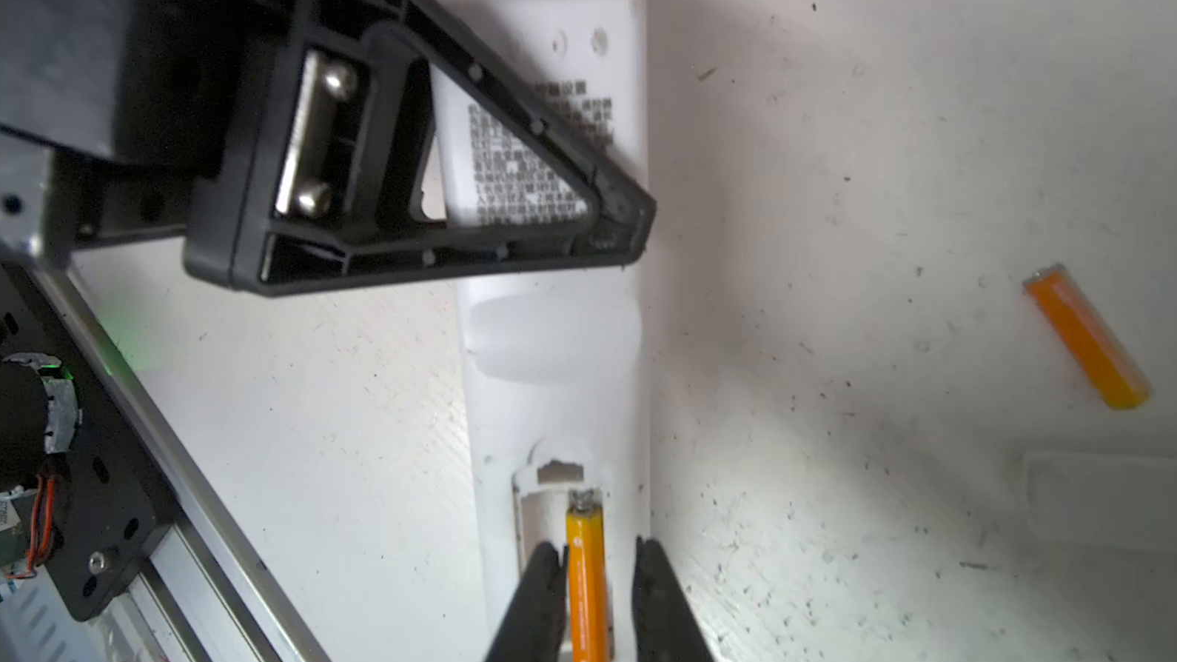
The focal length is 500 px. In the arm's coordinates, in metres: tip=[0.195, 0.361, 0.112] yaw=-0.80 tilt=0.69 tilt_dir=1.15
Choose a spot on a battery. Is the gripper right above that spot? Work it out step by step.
Battery: pixel (588, 599)
Going straight down, the gripper lands at: (635, 509)
Error right in the image ~ -0.011 m
Error up in the image ~ -0.019 m
Image right, in the arm's axes = (cos(yaw), sin(yaw)) = (cos(-0.80), sin(-0.80)) = (0.697, -0.717)
Image up, in the arm's axes = (-sin(yaw), cos(yaw)) = (0.717, 0.697)
Move = error right * image right + error up * image up = -0.011 * (0.697, -0.717) + (-0.019) * (0.717, 0.697) = (-0.021, -0.005) m
Goal = tip + move = (0.195, 0.361) + (-0.021, -0.005) = (0.174, 0.356) m
Distance to move = sqrt((-0.021)**2 + (-0.005)**2) = 0.022 m
Lined up (within 0.02 m)? 0.022 >= 0.02, so no
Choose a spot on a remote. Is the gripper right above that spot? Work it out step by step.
Remote: pixel (559, 352)
Going straight down, the gripper lands at: (635, 509)
Error right in the image ~ -0.013 m
Error up in the image ~ 0.038 m
Image right, in the arm's axes = (cos(yaw), sin(yaw)) = (cos(-0.80), sin(-0.80)) = (0.697, -0.717)
Image up, in the arm's axes = (-sin(yaw), cos(yaw)) = (0.717, 0.697)
Move = error right * image right + error up * image up = -0.013 * (0.697, -0.717) + 0.038 * (0.717, 0.697) = (0.018, 0.036) m
Goal = tip + move = (0.195, 0.361) + (0.018, 0.036) = (0.213, 0.397) m
Distance to move = sqrt(0.018**2 + 0.036**2) = 0.040 m
Lined up (within 0.02 m)? 0.040 >= 0.02, so no
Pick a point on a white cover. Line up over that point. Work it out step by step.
White cover: pixel (1149, 489)
Going straight down, the gripper lands at: (635, 509)
Error right in the image ~ 0.146 m
Error up in the image ~ -0.001 m
Image right, in the arm's axes = (cos(yaw), sin(yaw)) = (cos(-0.80), sin(-0.80)) = (0.697, -0.717)
Image up, in the arm's axes = (-sin(yaw), cos(yaw)) = (0.717, 0.697)
Move = error right * image right + error up * image up = 0.146 * (0.697, -0.717) + (-0.001) * (0.717, 0.697) = (0.101, -0.105) m
Goal = tip + move = (0.195, 0.361) + (0.101, -0.105) = (0.296, 0.256) m
Distance to move = sqrt(0.101**2 + (-0.105)**2) = 0.146 m
Already lined up (within 0.02 m)? 0.146 >= 0.02, so no
